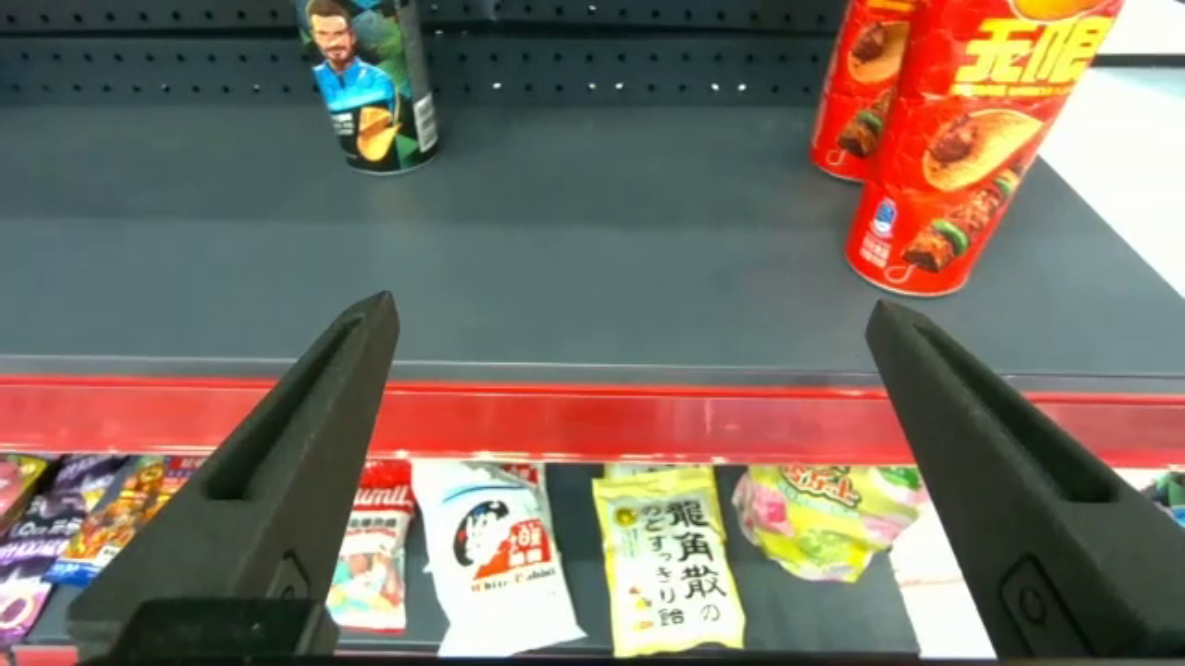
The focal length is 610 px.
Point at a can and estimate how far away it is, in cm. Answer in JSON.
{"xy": [997, 52], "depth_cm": 24.4}
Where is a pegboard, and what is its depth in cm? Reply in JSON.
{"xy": [491, 71], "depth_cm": 46.9}
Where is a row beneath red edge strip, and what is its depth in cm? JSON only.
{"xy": [134, 415], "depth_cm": 28.6}
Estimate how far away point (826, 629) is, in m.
0.585
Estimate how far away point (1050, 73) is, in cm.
24.8
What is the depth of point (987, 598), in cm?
9.3
